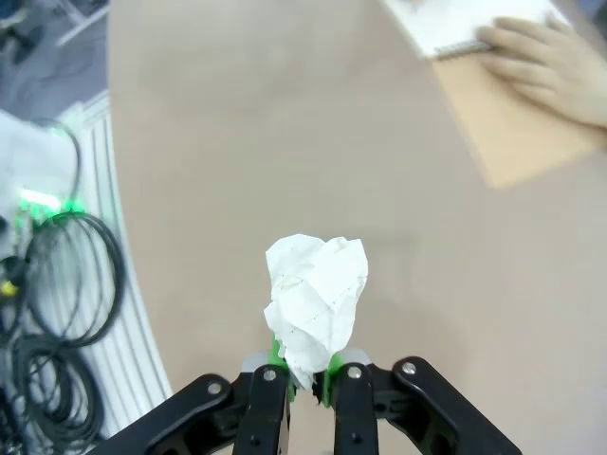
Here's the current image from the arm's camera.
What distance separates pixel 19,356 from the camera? 43.9 cm
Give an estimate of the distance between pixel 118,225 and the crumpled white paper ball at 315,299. 47.3 cm
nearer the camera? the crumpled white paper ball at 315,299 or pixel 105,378 The crumpled white paper ball at 315,299
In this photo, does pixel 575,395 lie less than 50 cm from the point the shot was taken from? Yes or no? Yes
